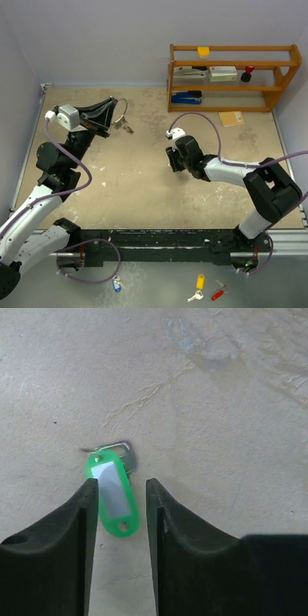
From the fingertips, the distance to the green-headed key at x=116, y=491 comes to 21 mm.
